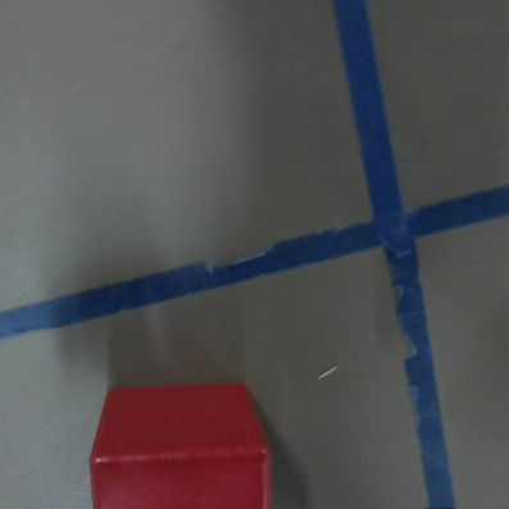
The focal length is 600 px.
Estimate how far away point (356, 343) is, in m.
0.205
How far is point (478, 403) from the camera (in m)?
0.212
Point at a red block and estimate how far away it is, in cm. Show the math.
Position in the image: (179, 460)
Edges: (93, 497), (270, 488)
Apparent span = sqrt((270 - 93)^2 + (497 - 488)^2) = 177 px
True span: about 4.8 cm
Distance from the camera = focal length * true span / apparent span = 600 * 4.8 / 177 = 16.3 cm
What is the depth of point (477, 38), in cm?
18.1
